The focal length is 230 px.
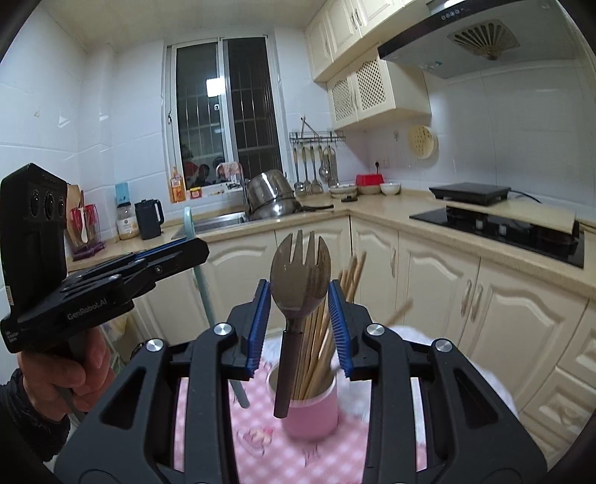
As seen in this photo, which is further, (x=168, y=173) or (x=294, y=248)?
(x=168, y=173)

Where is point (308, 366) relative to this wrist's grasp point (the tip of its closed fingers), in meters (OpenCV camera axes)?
(0.010, 0.133, 0.117)

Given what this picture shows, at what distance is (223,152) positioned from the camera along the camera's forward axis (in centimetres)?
162.4

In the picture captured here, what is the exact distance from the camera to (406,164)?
147.8 cm

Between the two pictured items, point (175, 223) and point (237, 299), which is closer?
point (237, 299)

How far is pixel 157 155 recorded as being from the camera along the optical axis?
4.432ft

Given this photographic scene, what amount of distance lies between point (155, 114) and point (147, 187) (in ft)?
1.77

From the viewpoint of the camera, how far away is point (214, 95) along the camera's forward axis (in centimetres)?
149.1

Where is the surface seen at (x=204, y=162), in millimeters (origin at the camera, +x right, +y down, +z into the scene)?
(-725, -506, 1587)

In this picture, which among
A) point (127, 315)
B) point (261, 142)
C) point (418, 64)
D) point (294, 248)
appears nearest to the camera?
point (294, 248)

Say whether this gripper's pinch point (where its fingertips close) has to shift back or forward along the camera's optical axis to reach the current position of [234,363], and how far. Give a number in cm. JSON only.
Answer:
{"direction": "back", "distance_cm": 6.4}

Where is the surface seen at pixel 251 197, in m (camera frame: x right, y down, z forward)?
(-0.306, -0.197, 1.413)

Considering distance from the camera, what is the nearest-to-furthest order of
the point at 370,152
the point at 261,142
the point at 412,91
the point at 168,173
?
the point at 412,91
the point at 168,173
the point at 261,142
the point at 370,152

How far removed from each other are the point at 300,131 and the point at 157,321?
5.383ft

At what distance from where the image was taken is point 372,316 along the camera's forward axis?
4.080ft

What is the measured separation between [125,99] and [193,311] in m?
1.59

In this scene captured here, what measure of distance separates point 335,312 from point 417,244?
2.749 ft

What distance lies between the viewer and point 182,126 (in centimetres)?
146.3

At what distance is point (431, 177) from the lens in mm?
1284

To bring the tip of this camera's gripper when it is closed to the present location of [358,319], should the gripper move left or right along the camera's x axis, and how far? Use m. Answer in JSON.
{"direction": "right", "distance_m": 0.023}

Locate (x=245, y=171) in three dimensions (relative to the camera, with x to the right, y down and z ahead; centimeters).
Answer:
(-42.0, -45.0, 170.6)

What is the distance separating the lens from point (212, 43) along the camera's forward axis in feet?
4.45

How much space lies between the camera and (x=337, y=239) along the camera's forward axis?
128.7 cm

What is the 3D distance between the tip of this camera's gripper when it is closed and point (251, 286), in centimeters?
111.0

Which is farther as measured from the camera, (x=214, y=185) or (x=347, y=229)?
(x=214, y=185)

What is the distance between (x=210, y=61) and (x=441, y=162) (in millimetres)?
1882

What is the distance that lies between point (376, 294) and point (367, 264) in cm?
17.4
